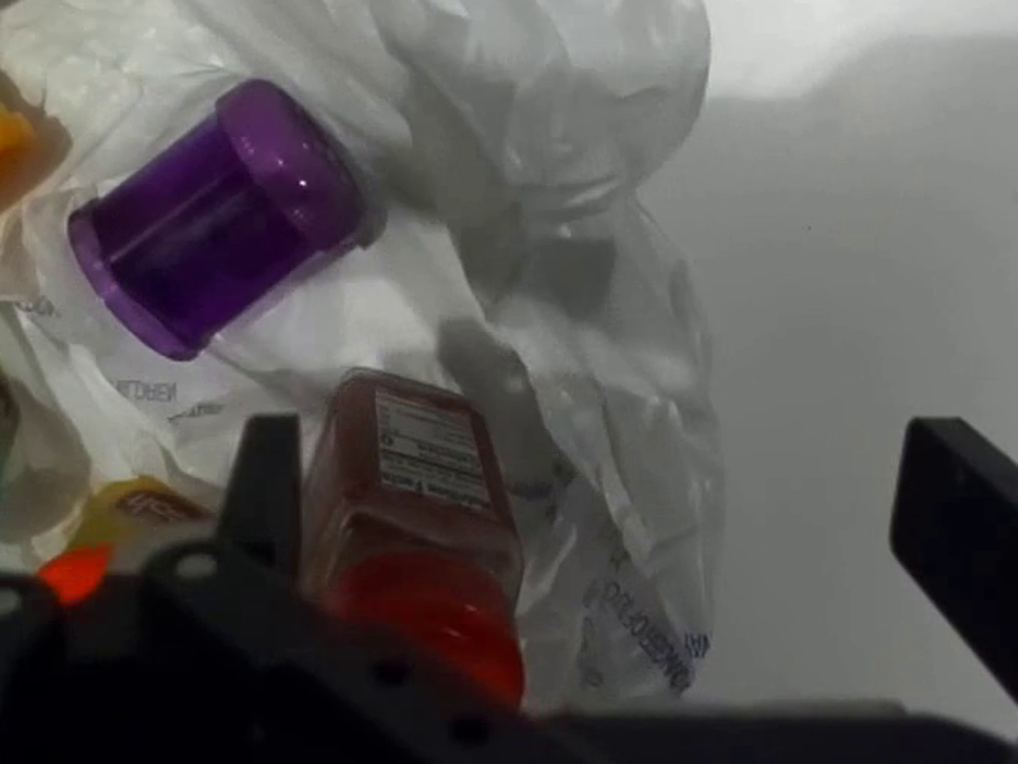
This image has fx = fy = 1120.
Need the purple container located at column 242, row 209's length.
2.5 inches

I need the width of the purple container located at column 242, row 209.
1.6 inches

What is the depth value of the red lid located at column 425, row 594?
8.5 inches

